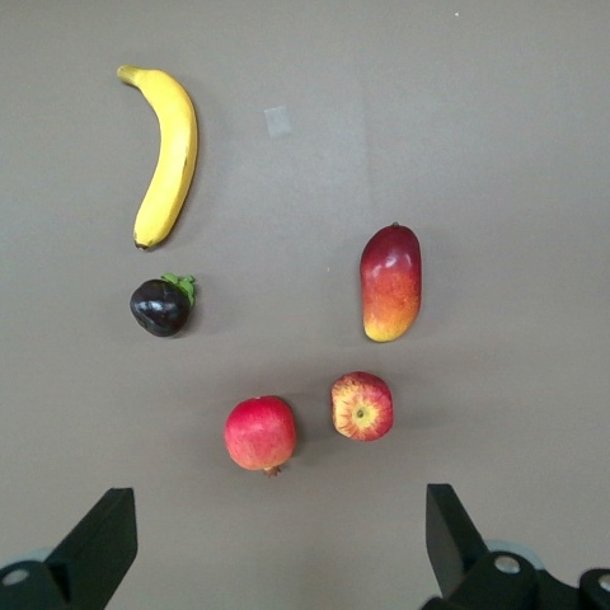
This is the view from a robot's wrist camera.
> Cropping away the upper part of the picture bit by bit, which of the red pomegranate or the dark mangosteen is the last to remain?
The red pomegranate
> Pulling a string tight with the red pomegranate as the anchor and the apple as the far end, which way does it stretch in the image, right or left?
Right
> Suppose the photo fades out column by column, beginning on the right. Is the banana gone before the middle of the picture?
No
> If the image were flipped top to bottom before planning, on which side, right or left, would the banana appear?
Left
> With the gripper at the image centre, which of its sides is more likely to bump the dark mangosteen, left or right?
Left
